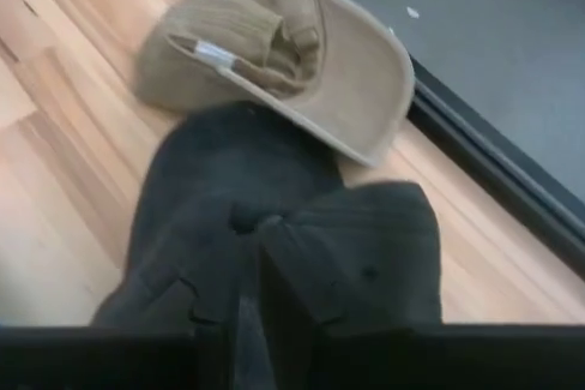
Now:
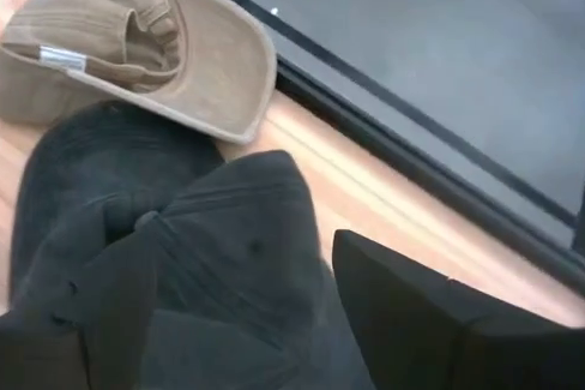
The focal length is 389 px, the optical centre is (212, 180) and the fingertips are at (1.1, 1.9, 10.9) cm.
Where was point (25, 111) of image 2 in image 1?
[169, 97]
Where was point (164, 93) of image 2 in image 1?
[297, 102]
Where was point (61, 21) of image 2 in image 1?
[216, 19]
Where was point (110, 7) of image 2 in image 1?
[262, 13]
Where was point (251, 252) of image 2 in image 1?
[365, 277]
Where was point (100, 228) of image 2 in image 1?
[224, 221]
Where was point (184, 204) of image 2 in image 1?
[309, 216]
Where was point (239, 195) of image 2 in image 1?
[363, 218]
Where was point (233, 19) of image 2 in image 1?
[378, 42]
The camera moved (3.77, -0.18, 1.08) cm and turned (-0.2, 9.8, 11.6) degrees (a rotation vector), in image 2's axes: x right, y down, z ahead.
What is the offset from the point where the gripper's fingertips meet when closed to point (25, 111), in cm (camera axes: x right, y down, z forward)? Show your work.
Match in image 1: (169, 97)
Lens distortion: small
Without the rotation = (169, 97) rotated by (0.2, -9.8, -11.6) degrees = (83, 110)
Disparity in x = 83 - 25 = 58 px
Pixels from centre = 83 - 212 = -129 px
Depth = (focal length * move right - pixels from centre * move ahead) / disparity = (389 * 3.77 - (-129) * 1.08) / 58 = (1466.53 - (-139.32)) / 58 = 1605.85 / 58 = 27.7 cm
Right of the camera = (x - centre x) * depth / focal length = (25 - 212) * 27.7 / 389 = -13.3 cm
Down from the camera = (y - centre y) * depth / focal length = (111 - 180) * 27.7 / 389 = -4.9 cm
Offset = (right, down, depth) - fingertips = (-13.3, -4.9, 27.7) - (1.1, 1.9, 10.9) = (-14.4, -6.8, 16.8) cm
Between the fingers? no
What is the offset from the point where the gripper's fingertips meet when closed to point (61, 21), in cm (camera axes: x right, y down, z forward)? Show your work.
Match in image 1: (216, 19)
Lens distortion: small
Without the rotation = (216, 19) rotated by (0.2, -9.8, -11.6) degrees = (116, 23)
Disparity in x = 116 - 61 = 55 px
Pixels from centre = 116 - 212 = -96 px
Depth = (focal length * move right - pixels from centre * move ahead) / disparity = (389 * 3.77 - (-96) * 1.08) / 55 = (1466.53 - (-103.68)) / 55 = 1570.21 / 55 = 28.5 cm
Right of the camera ~ -11.1 cm
Down from the camera ~ -11.8 cm
Offset = (right, down, depth) - fingertips = (-11.1, -11.8, 28.5) - (1.1, 1.9, 10.9) = (-12.2, -13.7, 17.6) cm
Between the fingers? no
